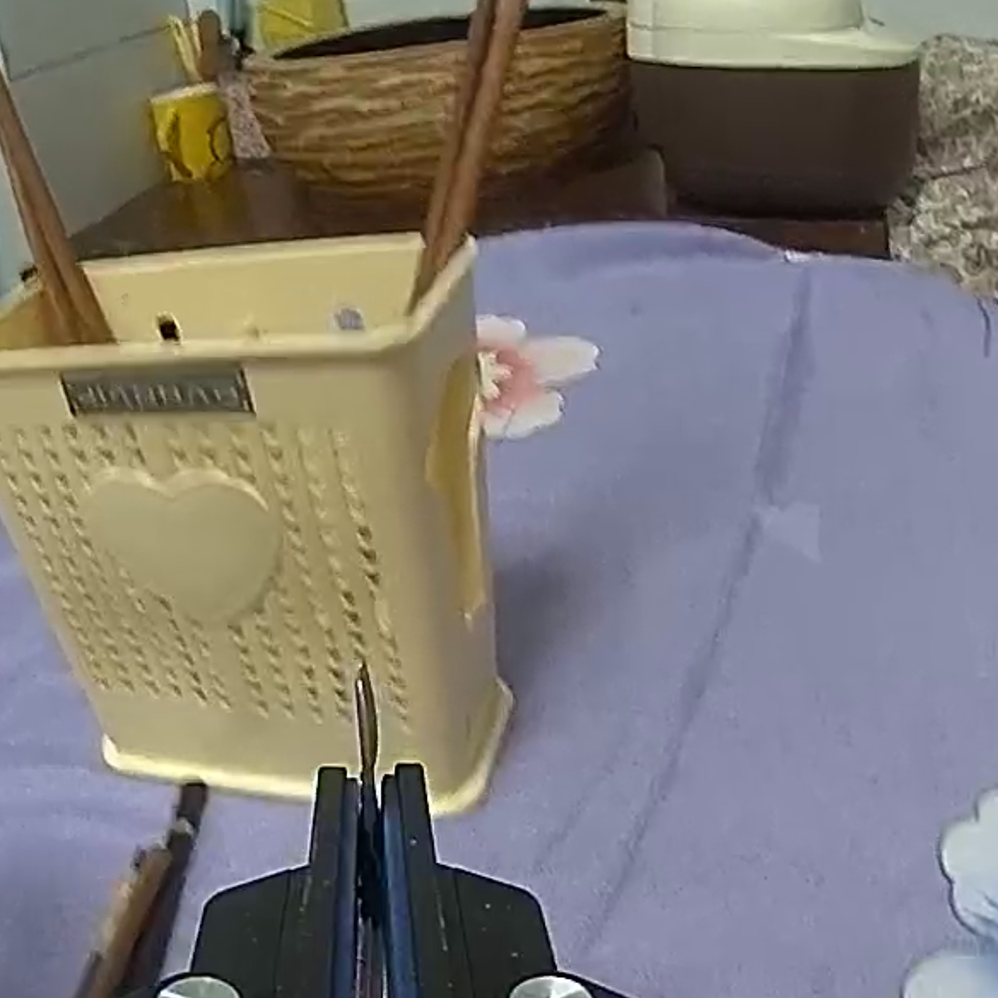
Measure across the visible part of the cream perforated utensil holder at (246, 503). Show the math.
True size ≈ 16.8 cm
Edge pixels: (194, 251), (239, 789)
Size in pixels = √((239 - 194)² + (789 - 251)²) = 540 px
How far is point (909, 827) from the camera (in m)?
0.264
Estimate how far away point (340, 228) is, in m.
0.877
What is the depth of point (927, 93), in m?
0.809
